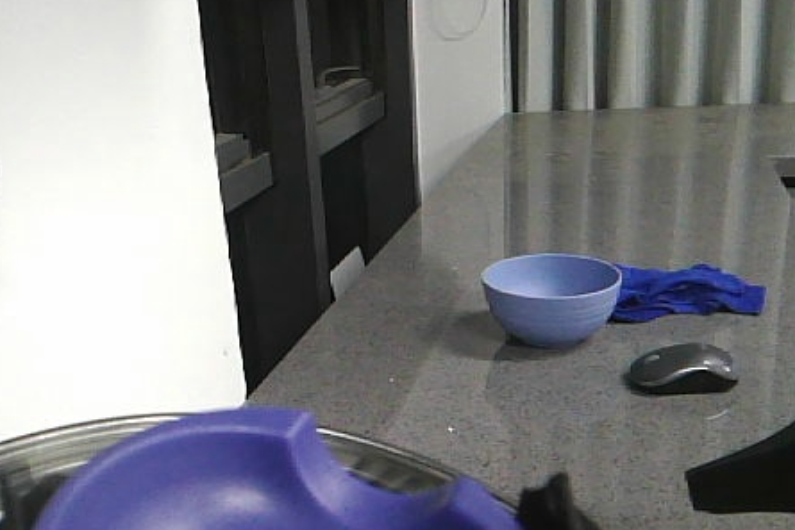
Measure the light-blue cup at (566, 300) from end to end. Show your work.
Real size ≈ 13.2 cm
Edge pixels: (486, 300), (617, 300)
Apparent size = 617 − 486 = 131 px
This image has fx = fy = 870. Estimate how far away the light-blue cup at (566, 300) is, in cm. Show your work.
Depth = focal length × real size / apparent size = 870 × 13.2 / 131 = 87.7 cm
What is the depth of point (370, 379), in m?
0.921
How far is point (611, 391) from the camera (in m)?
0.848
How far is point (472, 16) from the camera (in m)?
2.499
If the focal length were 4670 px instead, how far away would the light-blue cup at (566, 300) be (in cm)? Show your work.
Depth = focal length × real size / apparent size = 4670 × 13.2 / 131 = 470.6 cm
